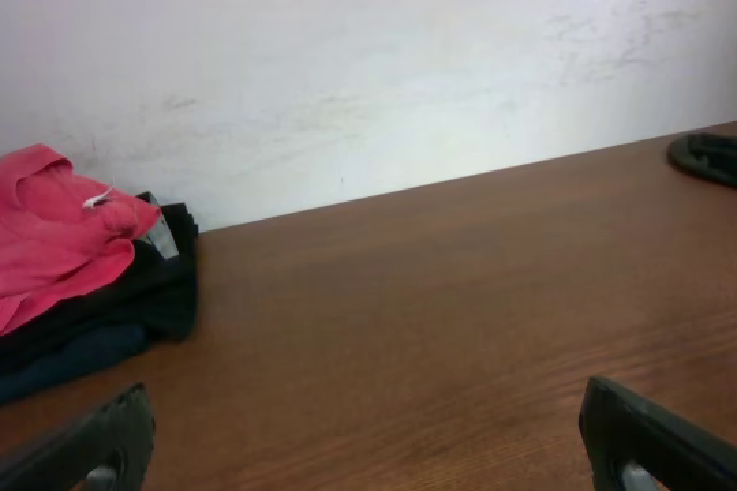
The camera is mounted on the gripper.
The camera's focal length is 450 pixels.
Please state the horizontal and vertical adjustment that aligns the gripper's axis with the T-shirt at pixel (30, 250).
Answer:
28.2 centimeters left, then 9.1 centimeters down
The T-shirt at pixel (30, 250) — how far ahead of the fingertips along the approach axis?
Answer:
25.4 centimeters
